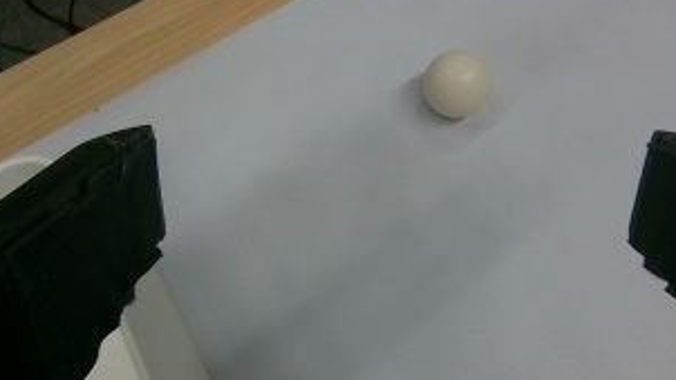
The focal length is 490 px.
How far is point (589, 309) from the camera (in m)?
0.243
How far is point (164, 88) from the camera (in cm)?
32.5
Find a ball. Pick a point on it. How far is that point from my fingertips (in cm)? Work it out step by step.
Where the fingertips would meet: at (392, 162), depth ≈ 11.4 cm
Ball: at (455, 81), depth ≈ 27.5 cm
Ahead = object depth - fingertip depth = 27.5 - 11.4 = 16.1 cm
Right of the fingertips ≈ 4.9 cm
Down from the fingertips ≈ -3.5 cm
Distance = sqrt(ahead^2 + right^2 + down^2) = sqrt(16.1^2 + 4.9^2 + (-3.5)^2) = 17.2 cm
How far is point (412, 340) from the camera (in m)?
0.239
